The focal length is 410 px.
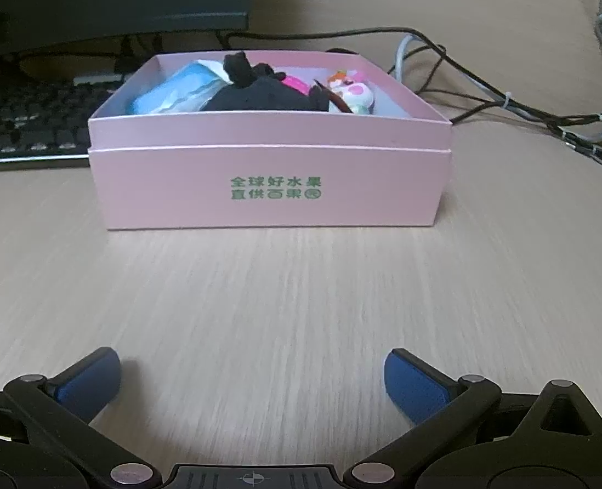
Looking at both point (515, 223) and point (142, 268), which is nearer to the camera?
point (142, 268)

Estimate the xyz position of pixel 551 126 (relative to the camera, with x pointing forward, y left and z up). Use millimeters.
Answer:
(459, -336, 155)

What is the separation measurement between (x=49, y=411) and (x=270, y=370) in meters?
0.094

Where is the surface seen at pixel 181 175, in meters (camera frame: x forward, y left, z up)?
(0.202, 0.060, 0.035)

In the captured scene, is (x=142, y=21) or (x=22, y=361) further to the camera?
(x=142, y=21)

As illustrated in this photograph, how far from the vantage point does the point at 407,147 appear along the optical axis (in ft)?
0.680

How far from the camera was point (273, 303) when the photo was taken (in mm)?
185

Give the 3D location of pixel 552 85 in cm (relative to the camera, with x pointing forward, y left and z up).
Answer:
(45.0, -34.6, 21.3)

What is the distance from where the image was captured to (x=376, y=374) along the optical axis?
156mm

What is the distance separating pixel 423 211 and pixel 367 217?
0.035 m

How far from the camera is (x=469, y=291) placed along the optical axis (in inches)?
7.91

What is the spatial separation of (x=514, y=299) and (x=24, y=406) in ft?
0.711

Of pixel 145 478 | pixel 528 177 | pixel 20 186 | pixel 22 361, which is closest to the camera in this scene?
pixel 145 478

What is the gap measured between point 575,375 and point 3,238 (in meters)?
0.325

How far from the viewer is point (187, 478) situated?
58 mm

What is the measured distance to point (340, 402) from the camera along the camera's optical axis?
14.4 cm

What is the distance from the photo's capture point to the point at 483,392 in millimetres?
84

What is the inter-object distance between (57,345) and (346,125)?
6.63 inches

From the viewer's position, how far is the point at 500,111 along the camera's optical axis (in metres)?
0.479

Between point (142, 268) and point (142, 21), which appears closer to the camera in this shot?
point (142, 268)

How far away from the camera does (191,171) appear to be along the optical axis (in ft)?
0.662

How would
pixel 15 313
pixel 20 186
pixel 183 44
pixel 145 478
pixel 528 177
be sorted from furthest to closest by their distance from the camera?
pixel 183 44, pixel 528 177, pixel 20 186, pixel 15 313, pixel 145 478

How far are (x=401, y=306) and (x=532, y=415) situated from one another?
0.116 meters
